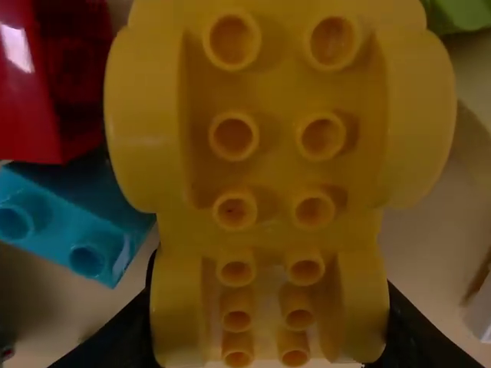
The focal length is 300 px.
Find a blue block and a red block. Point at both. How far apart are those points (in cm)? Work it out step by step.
Blue block: pixel (67, 214), depth ≈ 6.5 cm
Red block: pixel (55, 41), depth ≈ 5.4 cm
Offset across the image ≈ 3.3 cm
Depth offset = 6.5 - 5.4 = 1.1 cm
Total distance = sqrt(offset across the image^2 + depth offset^2) = sqrt(3.3^2 + 1.1^2) = 3.5 cm
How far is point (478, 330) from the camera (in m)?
0.11
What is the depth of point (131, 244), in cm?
6.9
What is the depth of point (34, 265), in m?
0.10
